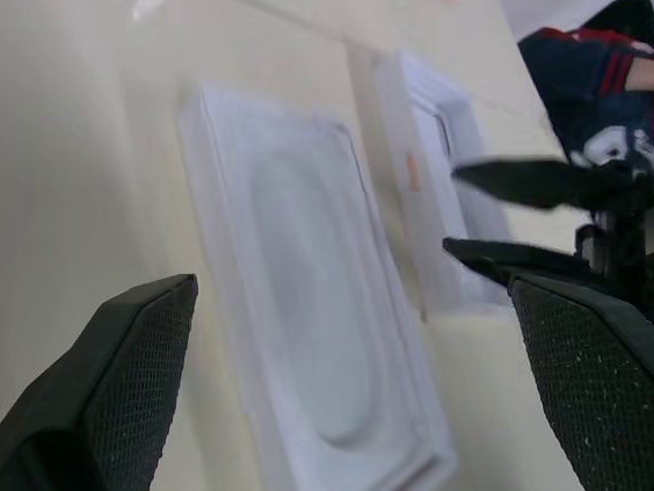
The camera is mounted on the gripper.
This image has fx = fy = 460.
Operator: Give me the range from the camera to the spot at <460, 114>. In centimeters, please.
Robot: 38.1
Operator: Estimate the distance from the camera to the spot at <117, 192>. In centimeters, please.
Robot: 16.0
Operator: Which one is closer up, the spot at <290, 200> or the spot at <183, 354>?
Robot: spot at <183, 354>
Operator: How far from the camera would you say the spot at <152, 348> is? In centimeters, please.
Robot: 7.6
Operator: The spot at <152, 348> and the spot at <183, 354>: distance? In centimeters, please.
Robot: 2.0
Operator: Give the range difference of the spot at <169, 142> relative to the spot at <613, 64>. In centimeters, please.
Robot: -74.8
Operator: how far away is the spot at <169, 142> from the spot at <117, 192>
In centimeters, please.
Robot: 3.4
